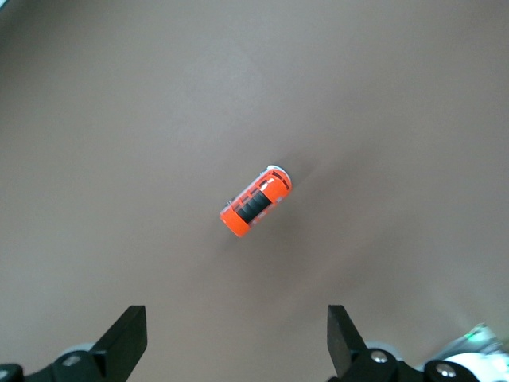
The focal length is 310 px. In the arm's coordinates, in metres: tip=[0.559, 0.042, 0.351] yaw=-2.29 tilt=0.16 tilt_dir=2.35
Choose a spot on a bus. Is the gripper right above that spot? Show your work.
Bus: at (254, 202)
Where the gripper would land: (252, 185)
Gap right in the picture ~ 0.004 m
Gap up in the picture ~ -0.023 m
Picture right, in the arm's axes = (cos(yaw), sin(yaw)) = (cos(-2.29), sin(-2.29)) = (-0.659, -0.752)
Picture up, in the arm's axes = (-sin(yaw), cos(yaw)) = (0.752, -0.659)
Move = gap right * picture right + gap up * picture up = 0.004 * (-0.659, -0.752) + (-0.023) * (0.752, -0.659) = (-0.020, 0.012) m
Target = tip + move = (0.559, 0.042) + (-0.020, 0.012) = (0.539, 0.054) m
Length of the move = sqrt((-0.020)**2 + 0.012**2) = 0.023 m
Lined up (within 0.02 m)? 0.023 >= 0.02, so no
